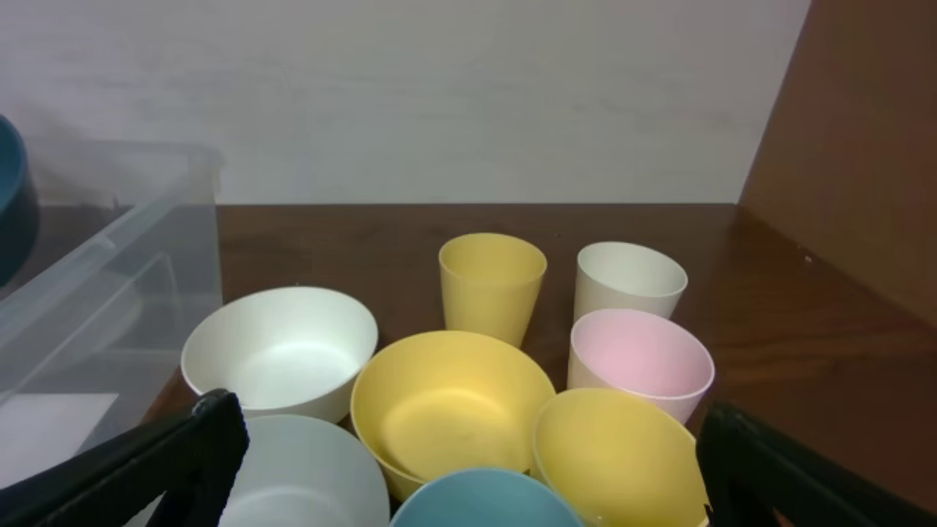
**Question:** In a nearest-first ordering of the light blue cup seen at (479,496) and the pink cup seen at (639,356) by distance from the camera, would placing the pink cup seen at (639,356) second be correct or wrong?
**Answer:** correct

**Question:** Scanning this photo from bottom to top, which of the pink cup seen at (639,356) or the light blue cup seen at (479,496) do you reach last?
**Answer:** the pink cup

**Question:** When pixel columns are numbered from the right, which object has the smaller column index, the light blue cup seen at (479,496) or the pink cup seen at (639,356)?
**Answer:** the pink cup

